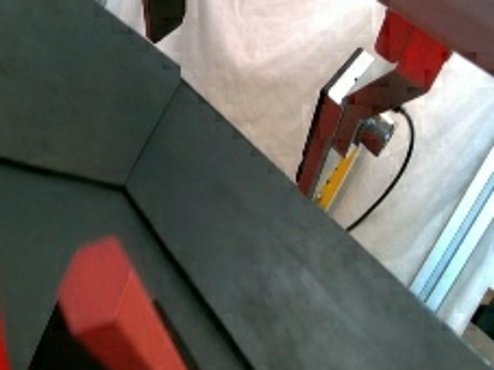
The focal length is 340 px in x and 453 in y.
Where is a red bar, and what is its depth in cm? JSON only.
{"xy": [103, 303], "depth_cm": 13.8}
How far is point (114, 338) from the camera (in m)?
0.143
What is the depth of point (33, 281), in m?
0.281
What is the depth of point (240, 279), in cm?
42.9
